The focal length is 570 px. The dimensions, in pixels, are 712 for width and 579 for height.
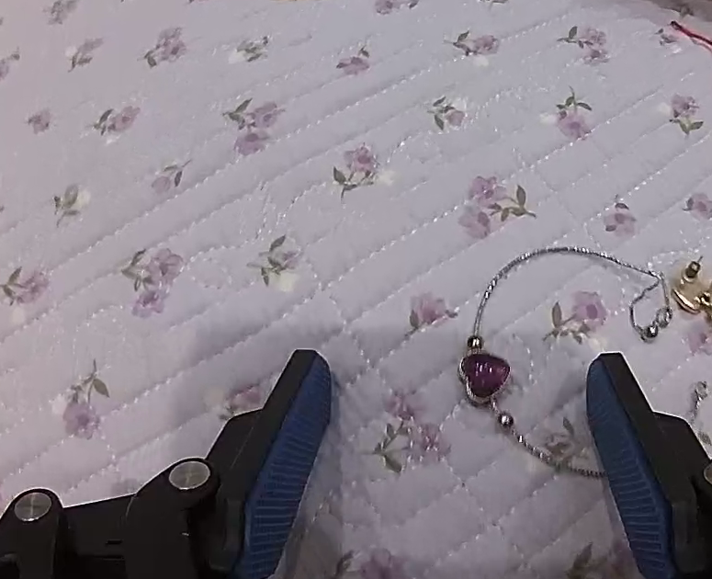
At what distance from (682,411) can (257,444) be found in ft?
0.307

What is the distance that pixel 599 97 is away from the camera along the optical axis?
0.155m

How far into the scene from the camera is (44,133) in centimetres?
16.3

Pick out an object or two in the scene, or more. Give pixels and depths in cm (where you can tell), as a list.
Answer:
- purple heart stone (485, 376): 12.0 cm
- silver chain bracelet (549, 323)
- floral quilt (200, 139): 15.6 cm

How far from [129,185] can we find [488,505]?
123 mm

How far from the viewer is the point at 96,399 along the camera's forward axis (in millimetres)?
126

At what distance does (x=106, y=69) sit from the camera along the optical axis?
17.3 centimetres

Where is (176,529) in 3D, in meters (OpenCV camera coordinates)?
(-0.026, 0.034, 0.072)

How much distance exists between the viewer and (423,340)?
127 mm

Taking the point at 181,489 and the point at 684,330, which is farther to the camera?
the point at 684,330

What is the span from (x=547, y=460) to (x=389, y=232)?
0.066 m

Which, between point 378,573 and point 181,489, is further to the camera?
point 378,573

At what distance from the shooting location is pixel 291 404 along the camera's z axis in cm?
10.1

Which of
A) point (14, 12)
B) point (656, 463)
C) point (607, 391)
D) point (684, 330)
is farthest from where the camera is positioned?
point (14, 12)

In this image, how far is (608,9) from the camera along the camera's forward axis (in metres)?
0.174

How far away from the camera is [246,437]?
3.71 inches

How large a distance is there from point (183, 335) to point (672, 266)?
0.404ft

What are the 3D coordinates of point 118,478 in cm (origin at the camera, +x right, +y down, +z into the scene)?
(-5.6, 4.4, 11.8)
